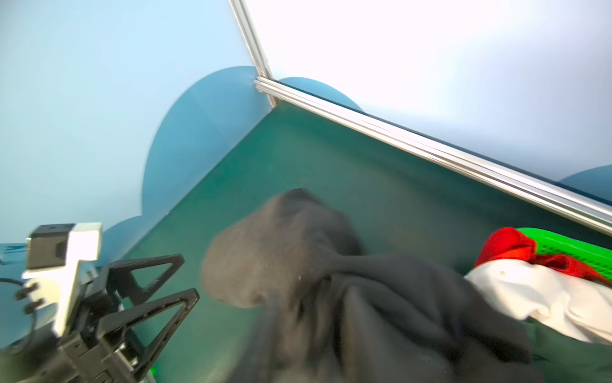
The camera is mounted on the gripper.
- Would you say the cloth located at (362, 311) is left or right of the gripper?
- right
